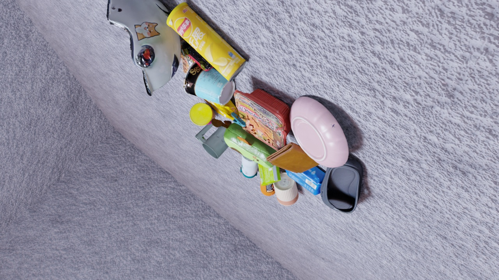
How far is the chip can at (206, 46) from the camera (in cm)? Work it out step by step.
Edges: (172, 10), (238, 73)
Real size parallel to the image plane ≈ 22.7 cm
Size in pixels = sqrt((238 - 172)^2 + (73 - 10)^2) = 91 px
Focal length ≈ 360 px
Distance = focal length * real size / size in pixels = 360 * 22.7 / 91 = 89.8 cm
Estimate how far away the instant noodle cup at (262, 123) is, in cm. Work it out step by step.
Edges: (233, 94), (290, 130)
Real size parallel to the image plane ≈ 18.1 cm
Size in pixels = sqrt((290 - 233)^2 + (130 - 94)^2) = 67 px
Distance = focal length * real size / size in pixels = 360 * 18.1 / 67 = 97.3 cm
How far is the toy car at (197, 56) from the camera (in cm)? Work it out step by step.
Edges: (181, 41), (210, 69)
Real size parallel to the image plane ≈ 11.3 cm
Size in pixels = sqrt((210 - 181)^2 + (69 - 41)^2) = 40 px
Distance = focal length * real size / size in pixels = 360 * 11.3 / 40 = 101.7 cm
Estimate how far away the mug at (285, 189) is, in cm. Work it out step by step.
Edges: (285, 172), (285, 205)
Real size parallel to the image plane ≈ 12.0 cm
Size in pixels = 205 - 172 = 33 px
Distance = focal length * real size / size in pixels = 360 * 12.0 / 33 = 130.9 cm
